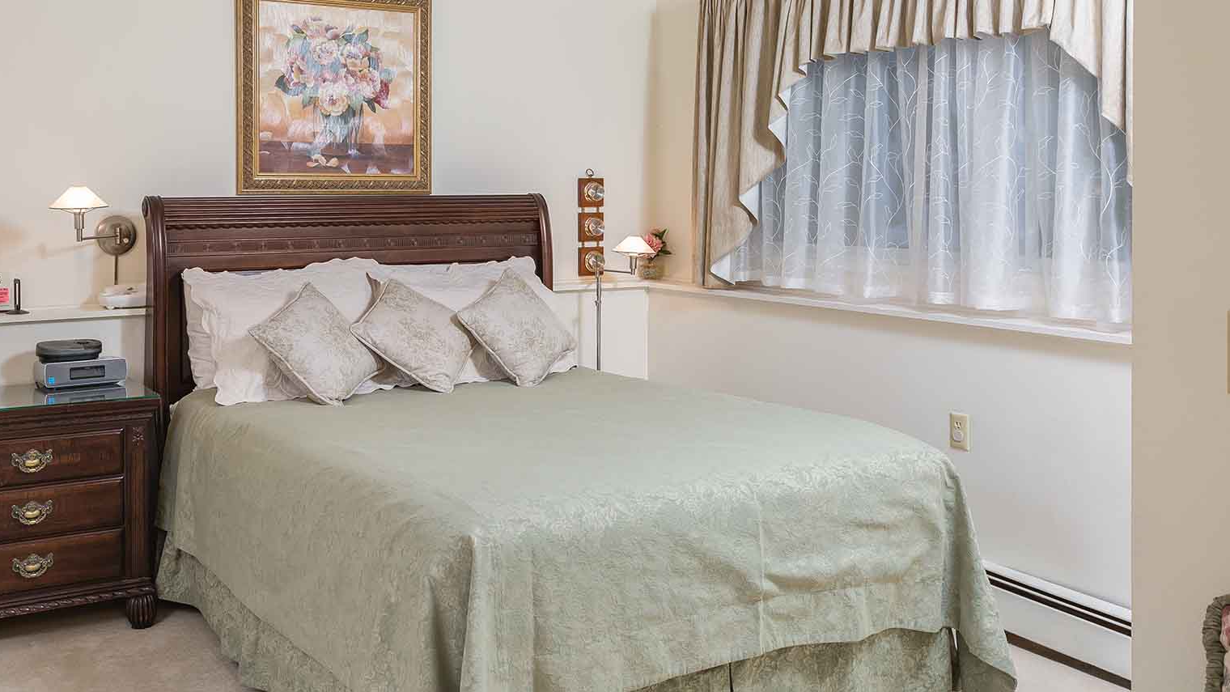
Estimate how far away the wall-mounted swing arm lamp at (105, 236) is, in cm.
404.3
